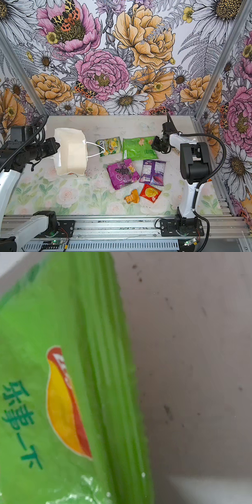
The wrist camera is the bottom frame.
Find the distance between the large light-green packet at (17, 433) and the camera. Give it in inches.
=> Maybe 4.7 inches.
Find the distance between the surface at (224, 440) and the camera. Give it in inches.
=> Maybe 3.8 inches.
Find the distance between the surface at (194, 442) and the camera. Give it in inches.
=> Maybe 4.0 inches.
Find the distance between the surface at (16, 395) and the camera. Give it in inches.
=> Maybe 4.6 inches.
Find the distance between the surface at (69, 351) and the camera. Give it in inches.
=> Maybe 3.5 inches.
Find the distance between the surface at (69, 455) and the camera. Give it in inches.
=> Maybe 4.3 inches.
